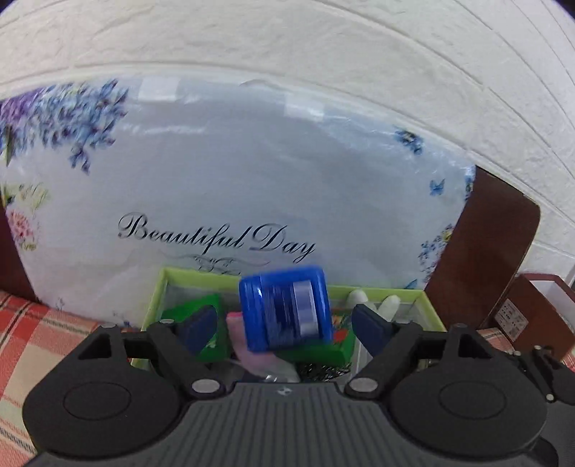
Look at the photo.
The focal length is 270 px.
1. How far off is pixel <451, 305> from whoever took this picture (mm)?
318 millimetres
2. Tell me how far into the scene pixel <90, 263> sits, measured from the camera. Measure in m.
0.215 metres
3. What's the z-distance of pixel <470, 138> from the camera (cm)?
21.8 centimetres
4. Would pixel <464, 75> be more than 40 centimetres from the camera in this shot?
No
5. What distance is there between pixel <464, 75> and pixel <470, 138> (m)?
0.069 metres
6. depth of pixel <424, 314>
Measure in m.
0.263 metres
